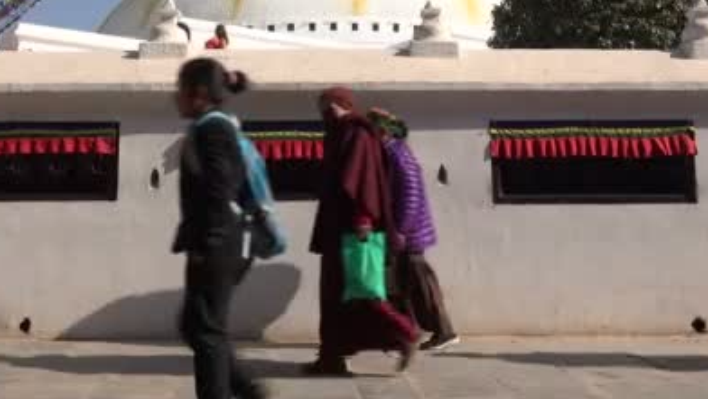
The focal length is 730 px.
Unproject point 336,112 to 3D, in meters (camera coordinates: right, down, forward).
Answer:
(-0.11, -0.54, 4.48)

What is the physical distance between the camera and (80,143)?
19.8ft

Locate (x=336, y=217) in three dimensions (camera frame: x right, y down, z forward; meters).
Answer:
(-0.11, 0.11, 4.44)

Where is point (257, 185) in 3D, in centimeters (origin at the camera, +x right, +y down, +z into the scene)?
(-41, -6, 311)

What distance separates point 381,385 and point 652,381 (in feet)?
5.22

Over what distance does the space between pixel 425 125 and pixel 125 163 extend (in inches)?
101

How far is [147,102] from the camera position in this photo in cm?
609

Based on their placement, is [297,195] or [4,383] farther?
[297,195]

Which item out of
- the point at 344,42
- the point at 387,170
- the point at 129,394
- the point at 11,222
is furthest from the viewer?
the point at 344,42

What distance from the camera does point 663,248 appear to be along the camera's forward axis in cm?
634

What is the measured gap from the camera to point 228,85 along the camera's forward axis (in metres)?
3.16

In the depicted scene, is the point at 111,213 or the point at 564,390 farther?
the point at 111,213

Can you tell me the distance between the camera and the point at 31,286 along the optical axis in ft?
19.7

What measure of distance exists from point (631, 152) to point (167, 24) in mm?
4377

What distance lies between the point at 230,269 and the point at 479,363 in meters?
2.47

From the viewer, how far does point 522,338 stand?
615 centimetres

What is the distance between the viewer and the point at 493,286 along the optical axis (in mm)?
6240

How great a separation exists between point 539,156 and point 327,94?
249 centimetres

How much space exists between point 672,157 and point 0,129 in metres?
5.76

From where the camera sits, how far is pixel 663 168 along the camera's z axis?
6.40 meters

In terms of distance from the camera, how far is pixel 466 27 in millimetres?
24175

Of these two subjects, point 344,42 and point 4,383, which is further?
point 344,42

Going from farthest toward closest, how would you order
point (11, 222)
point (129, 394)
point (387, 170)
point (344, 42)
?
1. point (344, 42)
2. point (11, 222)
3. point (387, 170)
4. point (129, 394)
